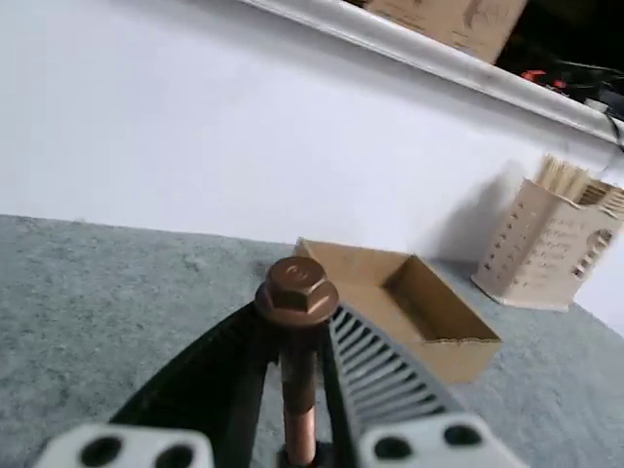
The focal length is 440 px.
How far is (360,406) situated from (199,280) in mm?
372

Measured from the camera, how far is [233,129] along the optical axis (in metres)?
0.479

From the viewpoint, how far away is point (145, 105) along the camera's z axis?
0.435 m

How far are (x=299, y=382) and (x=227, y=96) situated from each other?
1.288ft

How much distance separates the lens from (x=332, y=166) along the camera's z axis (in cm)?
54.9

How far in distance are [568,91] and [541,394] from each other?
0.439 metres

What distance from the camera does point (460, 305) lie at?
46.8 cm

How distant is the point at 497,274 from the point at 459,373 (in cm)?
27.6

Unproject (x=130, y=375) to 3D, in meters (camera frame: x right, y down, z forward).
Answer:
(-0.125, 0.098, 0.304)

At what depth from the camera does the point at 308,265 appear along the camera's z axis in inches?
4.75

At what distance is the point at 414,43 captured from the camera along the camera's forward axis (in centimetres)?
47.6

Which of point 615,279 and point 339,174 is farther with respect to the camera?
point 615,279

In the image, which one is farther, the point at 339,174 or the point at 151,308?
the point at 339,174

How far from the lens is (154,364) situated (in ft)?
1.050

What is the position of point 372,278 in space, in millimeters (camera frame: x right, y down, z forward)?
(75, 55, 541)

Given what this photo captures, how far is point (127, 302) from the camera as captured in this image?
37.3 centimetres

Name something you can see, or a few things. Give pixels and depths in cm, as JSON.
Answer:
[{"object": "box", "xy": [409, 307], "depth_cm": 52.7}, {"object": "bolt", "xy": [297, 292], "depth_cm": 11.1}]

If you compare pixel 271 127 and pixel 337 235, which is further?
pixel 337 235
